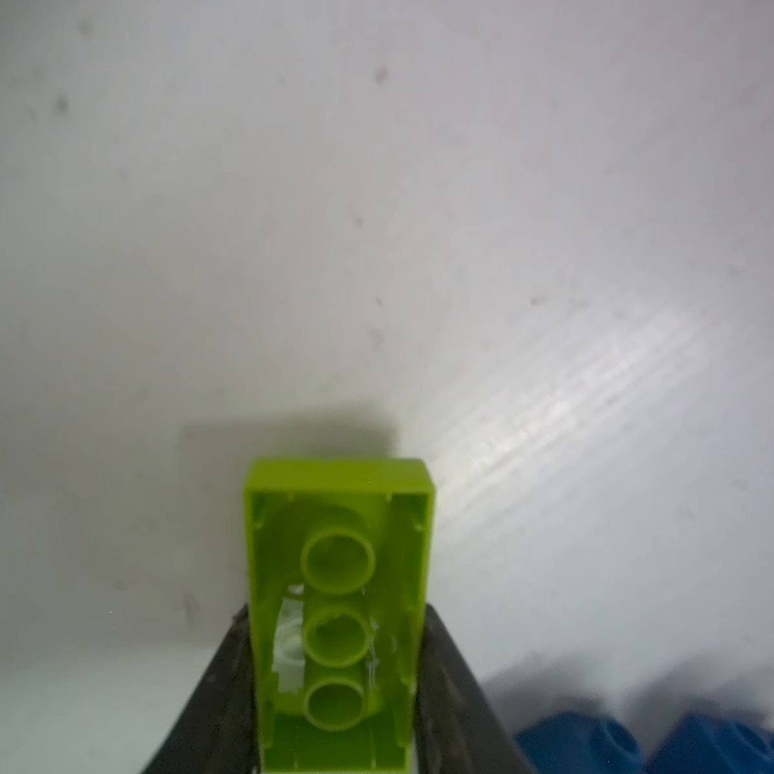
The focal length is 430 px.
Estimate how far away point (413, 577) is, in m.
0.077
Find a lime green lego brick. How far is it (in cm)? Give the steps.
Position in the image: (357, 651)
Edge pixels: (250, 615), (424, 615)
Size in pixels = 424 - 250 = 174 px
Actual size: about 3.1 cm
Distance = focal length * actual size / size in pixels = 430 * 3.1 / 174 = 7.7 cm
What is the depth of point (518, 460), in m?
0.086
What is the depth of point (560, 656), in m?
0.105
